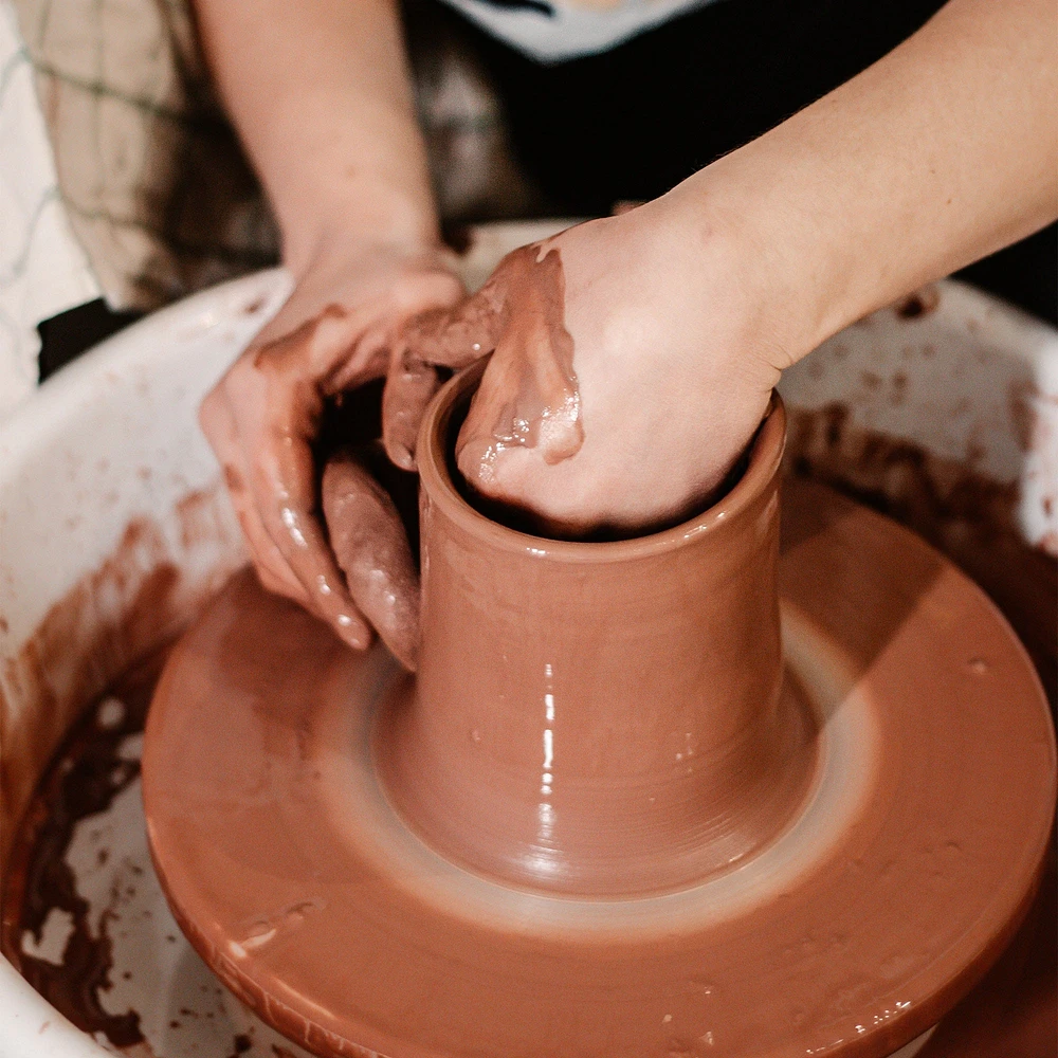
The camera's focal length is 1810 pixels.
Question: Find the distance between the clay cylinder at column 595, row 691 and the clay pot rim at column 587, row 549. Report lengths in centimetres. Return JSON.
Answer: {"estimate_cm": 4.7}

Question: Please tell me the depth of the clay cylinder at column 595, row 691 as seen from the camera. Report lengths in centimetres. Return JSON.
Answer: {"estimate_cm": 51.8}

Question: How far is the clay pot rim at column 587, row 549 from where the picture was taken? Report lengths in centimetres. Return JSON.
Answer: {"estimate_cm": 49.5}

